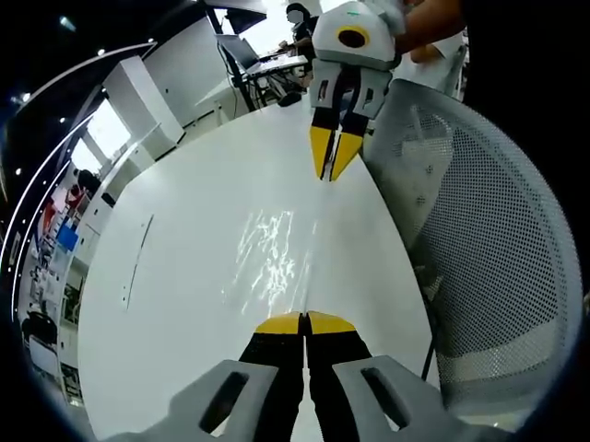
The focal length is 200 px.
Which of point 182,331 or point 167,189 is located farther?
point 167,189

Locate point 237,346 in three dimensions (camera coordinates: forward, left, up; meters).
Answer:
(0.214, 0.084, -0.169)

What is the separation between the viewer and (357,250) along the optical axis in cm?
25.2

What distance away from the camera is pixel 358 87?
0.515ft

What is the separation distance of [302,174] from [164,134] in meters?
3.94

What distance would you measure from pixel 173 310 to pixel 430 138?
1.596ft

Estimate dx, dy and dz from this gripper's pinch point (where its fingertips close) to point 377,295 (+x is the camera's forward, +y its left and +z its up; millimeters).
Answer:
(85, -95, -38)

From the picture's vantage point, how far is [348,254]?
0.825 feet

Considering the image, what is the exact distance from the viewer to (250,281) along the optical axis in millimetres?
269

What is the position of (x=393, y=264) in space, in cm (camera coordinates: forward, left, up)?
(22.4, -11.8, -5.5)

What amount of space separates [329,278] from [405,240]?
128 mm

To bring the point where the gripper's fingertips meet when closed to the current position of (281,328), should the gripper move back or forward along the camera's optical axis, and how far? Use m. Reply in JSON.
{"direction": "back", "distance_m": 0.037}

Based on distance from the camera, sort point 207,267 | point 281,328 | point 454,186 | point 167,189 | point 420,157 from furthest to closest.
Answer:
point 167,189 → point 207,267 → point 420,157 → point 454,186 → point 281,328

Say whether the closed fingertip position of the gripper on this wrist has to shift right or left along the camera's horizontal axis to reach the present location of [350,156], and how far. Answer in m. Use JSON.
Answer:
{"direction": "right", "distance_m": 0.050}

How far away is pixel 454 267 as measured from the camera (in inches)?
6.70

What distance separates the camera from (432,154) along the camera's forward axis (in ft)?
0.66

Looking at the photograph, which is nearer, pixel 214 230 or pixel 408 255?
pixel 408 255

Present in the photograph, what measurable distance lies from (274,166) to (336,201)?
0.586 ft

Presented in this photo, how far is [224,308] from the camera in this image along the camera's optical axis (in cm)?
25.3

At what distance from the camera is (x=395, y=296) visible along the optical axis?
20.1 cm

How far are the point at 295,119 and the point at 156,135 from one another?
3.79 m

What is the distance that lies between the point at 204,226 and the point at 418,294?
1.276ft

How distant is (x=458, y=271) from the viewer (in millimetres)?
161

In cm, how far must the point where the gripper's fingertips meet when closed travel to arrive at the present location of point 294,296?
12.4

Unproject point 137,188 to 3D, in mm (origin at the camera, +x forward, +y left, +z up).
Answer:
(696, 790, 161)

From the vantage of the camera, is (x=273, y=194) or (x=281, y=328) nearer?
(x=281, y=328)

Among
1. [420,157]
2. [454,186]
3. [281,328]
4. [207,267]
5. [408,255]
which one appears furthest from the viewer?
[207,267]
